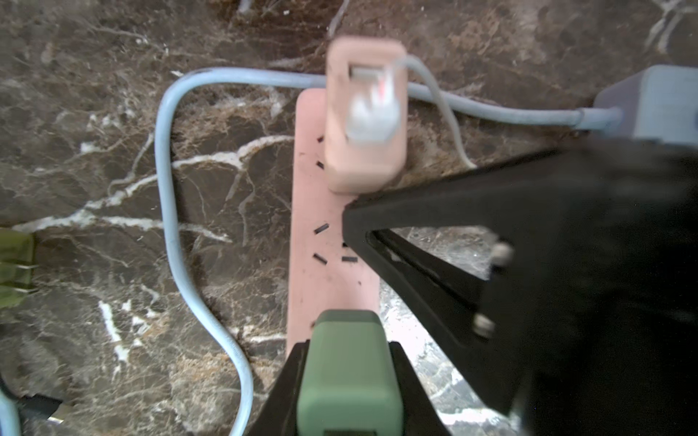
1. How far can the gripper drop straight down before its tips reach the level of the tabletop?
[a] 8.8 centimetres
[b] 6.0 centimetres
b
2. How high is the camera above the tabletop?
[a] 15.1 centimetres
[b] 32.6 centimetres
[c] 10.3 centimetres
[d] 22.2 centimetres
a
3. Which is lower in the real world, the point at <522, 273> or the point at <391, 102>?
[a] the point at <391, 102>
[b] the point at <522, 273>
a
